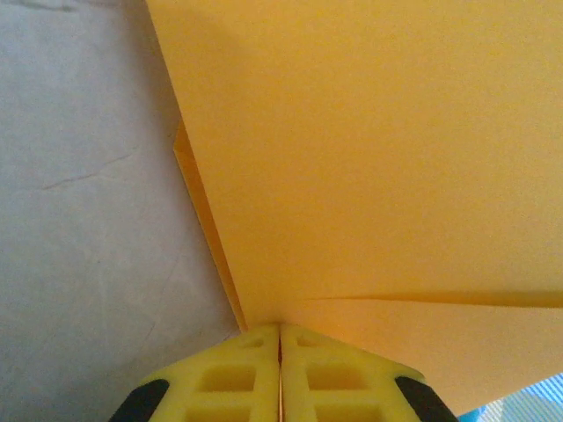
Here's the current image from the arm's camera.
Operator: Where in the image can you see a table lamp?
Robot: There isn't a table lamp in this view.
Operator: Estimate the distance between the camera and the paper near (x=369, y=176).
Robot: Around 81 millimeters.
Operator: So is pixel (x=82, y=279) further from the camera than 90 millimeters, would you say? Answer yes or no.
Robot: No.
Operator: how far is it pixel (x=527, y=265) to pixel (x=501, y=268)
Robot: Around 6 millimeters.
